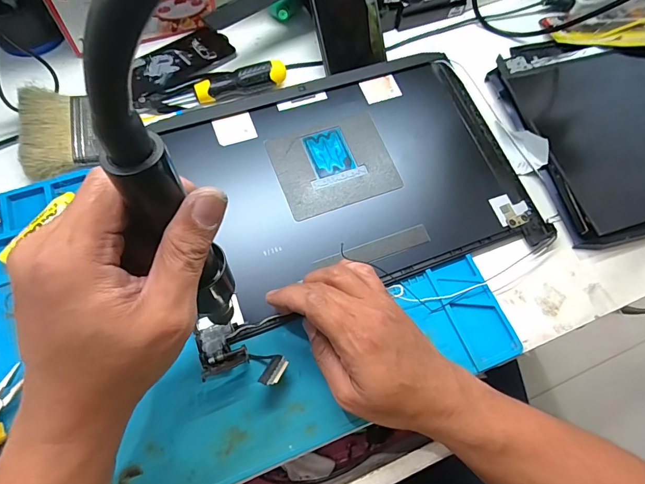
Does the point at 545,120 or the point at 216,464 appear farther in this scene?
the point at 545,120

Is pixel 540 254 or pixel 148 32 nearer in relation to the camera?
pixel 540 254

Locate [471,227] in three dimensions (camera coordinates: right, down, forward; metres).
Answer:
(0.150, -0.014, 0.399)

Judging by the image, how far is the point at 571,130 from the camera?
0.553m

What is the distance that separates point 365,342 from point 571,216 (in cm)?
28.1

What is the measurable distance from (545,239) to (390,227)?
15.7cm

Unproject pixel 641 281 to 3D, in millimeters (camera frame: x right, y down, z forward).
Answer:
(320, 40, 401)

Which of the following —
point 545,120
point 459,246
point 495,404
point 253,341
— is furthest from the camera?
point 545,120

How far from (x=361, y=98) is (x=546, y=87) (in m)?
0.307

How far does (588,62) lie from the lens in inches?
19.84

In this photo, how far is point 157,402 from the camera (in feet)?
1.048

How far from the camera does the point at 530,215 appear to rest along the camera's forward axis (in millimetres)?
414

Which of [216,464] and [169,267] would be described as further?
[216,464]

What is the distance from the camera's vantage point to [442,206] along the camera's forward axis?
40.5 cm

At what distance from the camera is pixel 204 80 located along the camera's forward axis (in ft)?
1.429

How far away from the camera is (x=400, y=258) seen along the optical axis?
14.98 inches

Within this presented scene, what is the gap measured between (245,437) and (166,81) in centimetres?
38.6

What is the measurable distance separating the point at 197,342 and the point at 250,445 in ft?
0.310

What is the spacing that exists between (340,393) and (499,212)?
25.6 cm

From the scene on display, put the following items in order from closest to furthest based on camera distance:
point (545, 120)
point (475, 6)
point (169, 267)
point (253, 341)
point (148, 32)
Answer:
point (169, 267) → point (253, 341) → point (148, 32) → point (475, 6) → point (545, 120)

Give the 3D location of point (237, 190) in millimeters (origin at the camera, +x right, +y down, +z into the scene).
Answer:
(-86, -52, 391)

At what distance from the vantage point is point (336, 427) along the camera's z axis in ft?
1.067

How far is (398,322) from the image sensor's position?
0.299 metres
